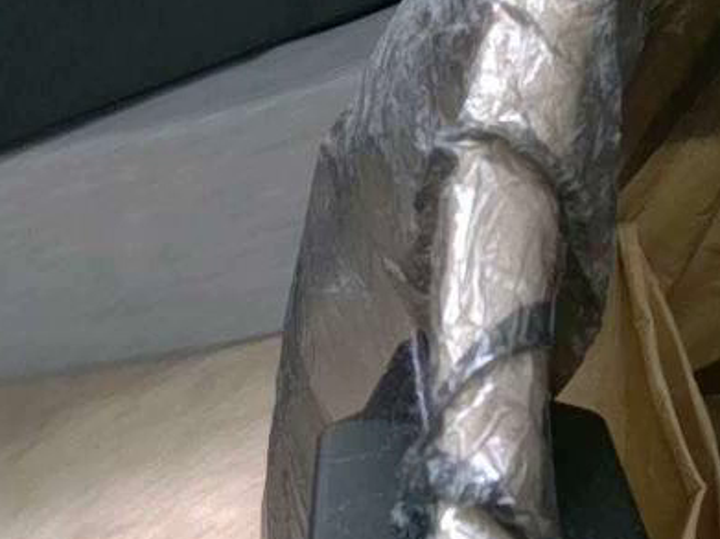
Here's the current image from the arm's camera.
shallower of pixel [26, 181] and pixel [249, 354] = pixel [26, 181]
measured depth of pixel [253, 107] (m) = 0.637
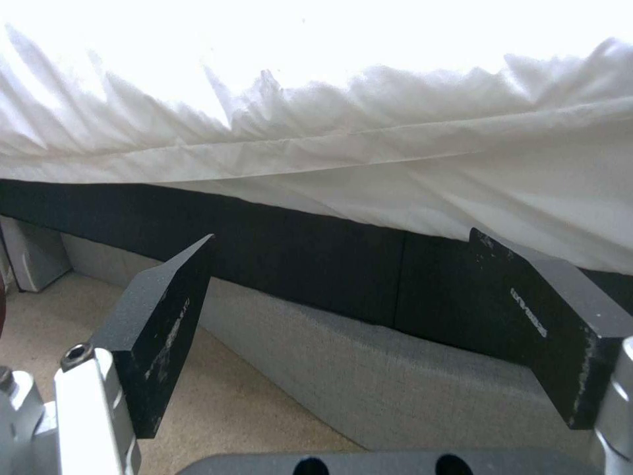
shallower of pixel [268, 33] and the bed at [317, 245] = pixel [268, 33]
measured depth of pixel [366, 200] (m) = 0.428
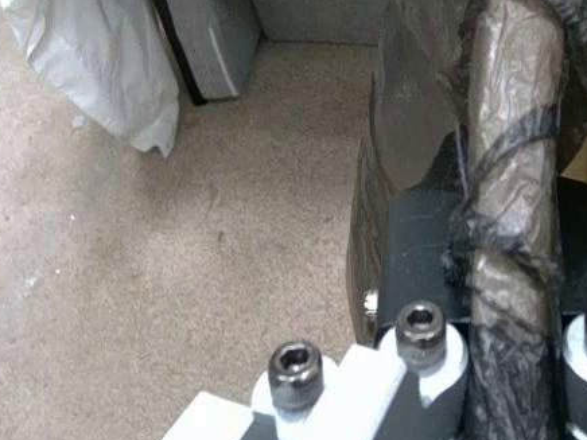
shallower of pixel [156, 205] and the dark bag liner at [519, 73] = dark bag liner at [519, 73]
measured depth of pixel [35, 328] (m) = 0.762
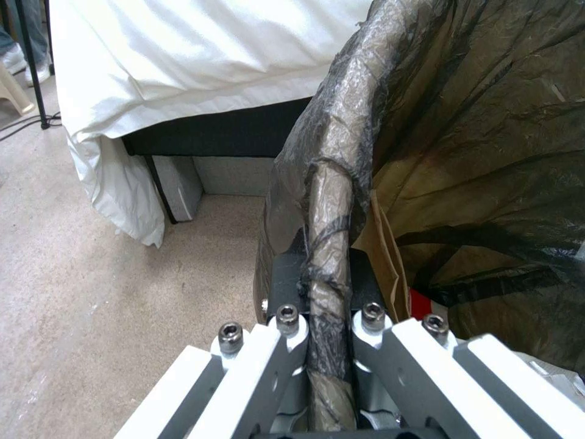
shallower of pixel [260, 41] and pixel [20, 303] = pixel [260, 41]
measured depth of pixel [51, 155] (m) = 1.128
